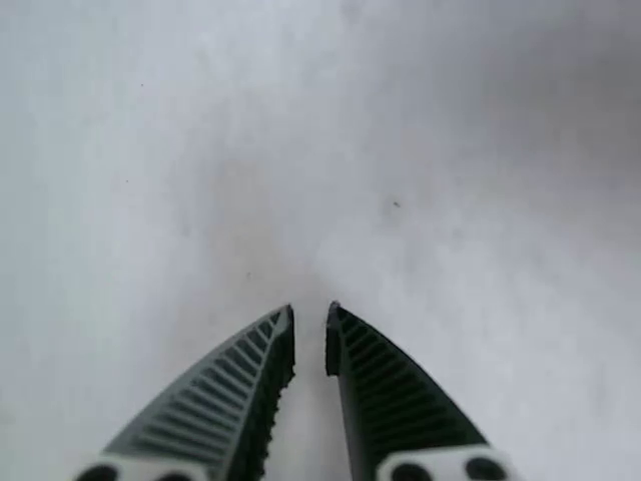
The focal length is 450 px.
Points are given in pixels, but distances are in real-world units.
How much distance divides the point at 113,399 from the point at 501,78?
0.179 meters

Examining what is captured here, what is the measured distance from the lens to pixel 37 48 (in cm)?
21.9

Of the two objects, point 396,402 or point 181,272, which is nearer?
point 396,402

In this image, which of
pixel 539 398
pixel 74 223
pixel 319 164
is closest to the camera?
pixel 539 398

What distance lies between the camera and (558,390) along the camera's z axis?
0.369 feet

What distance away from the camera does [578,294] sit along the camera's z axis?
112mm

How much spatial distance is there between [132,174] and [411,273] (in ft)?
0.398

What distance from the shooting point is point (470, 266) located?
124mm

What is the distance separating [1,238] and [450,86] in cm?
21.9

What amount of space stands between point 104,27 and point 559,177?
0.192 meters

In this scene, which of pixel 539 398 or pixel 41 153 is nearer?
pixel 539 398

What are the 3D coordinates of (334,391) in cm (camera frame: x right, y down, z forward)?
(0.4, 4.5, 13.8)

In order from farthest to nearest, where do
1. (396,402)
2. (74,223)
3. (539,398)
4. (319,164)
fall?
(74,223) > (319,164) > (539,398) > (396,402)

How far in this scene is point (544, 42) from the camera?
119 mm

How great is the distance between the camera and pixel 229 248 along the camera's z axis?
161 mm

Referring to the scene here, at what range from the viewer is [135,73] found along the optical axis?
0.615 feet

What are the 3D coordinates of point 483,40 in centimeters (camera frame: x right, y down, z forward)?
(4.5, -5.6, 12.6)

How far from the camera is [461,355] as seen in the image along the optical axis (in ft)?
0.404

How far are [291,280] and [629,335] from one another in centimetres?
9.3

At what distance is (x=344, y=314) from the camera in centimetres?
12.5

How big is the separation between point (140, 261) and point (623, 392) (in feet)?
0.533

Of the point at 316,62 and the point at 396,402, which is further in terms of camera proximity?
the point at 316,62

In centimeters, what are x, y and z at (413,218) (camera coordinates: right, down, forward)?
(2.7, -0.7, 13.2)
